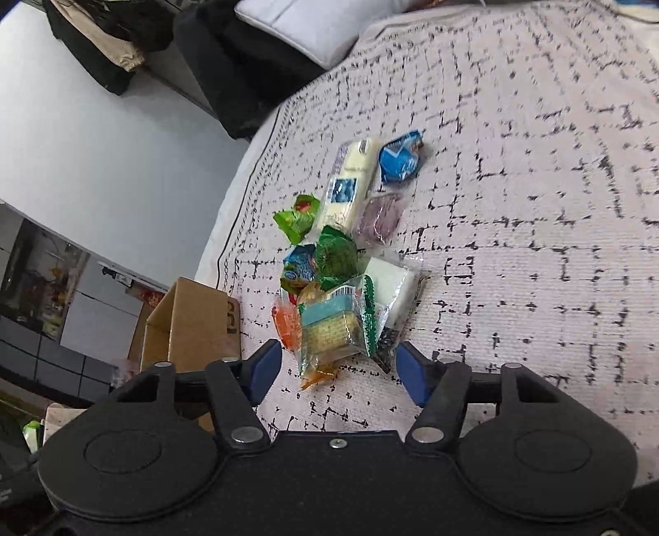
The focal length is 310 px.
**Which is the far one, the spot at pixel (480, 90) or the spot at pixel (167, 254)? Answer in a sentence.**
Of the spot at pixel (480, 90) and the spot at pixel (167, 254), the camera is farther from the spot at pixel (167, 254).

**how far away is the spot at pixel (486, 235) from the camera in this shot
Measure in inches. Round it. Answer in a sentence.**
The depth at the spot at pixel (486, 235) is 8 inches.

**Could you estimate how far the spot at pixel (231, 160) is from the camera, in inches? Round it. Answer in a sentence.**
The distance between the lens and the spot at pixel (231, 160) is 61 inches.

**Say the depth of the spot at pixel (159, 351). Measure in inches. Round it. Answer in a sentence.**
The distance between the lens and the spot at pixel (159, 351) is 16 inches.

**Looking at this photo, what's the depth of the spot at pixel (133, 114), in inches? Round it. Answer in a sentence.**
The range from the camera to the spot at pixel (133, 114) is 44 inches.

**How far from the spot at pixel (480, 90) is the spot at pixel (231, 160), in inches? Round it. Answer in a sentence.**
The distance of the spot at pixel (231, 160) from the spot at pixel (480, 90) is about 62 inches.

